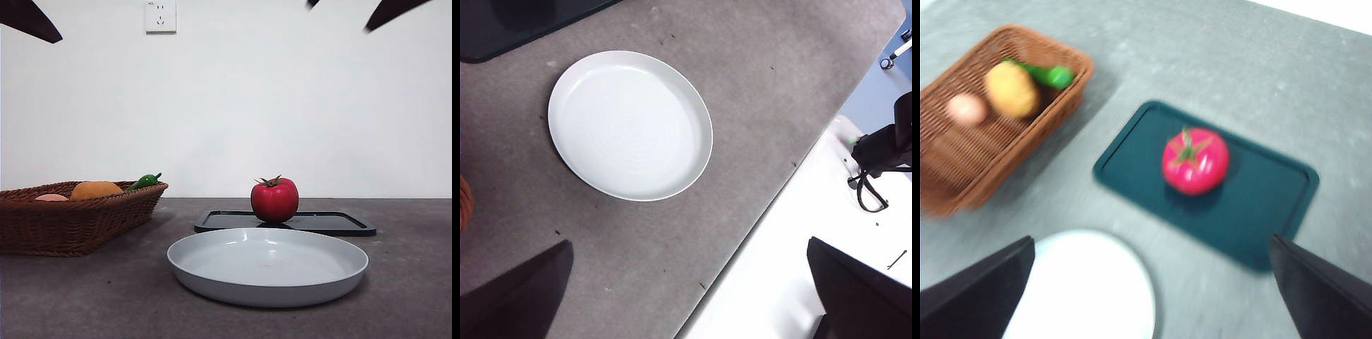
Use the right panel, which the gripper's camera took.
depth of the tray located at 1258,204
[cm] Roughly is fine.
40cm
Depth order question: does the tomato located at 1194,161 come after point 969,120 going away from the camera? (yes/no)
No
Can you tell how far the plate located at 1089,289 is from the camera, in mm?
367mm
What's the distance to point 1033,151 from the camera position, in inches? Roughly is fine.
18in
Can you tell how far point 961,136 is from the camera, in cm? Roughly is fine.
48cm
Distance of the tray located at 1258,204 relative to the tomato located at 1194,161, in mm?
105mm
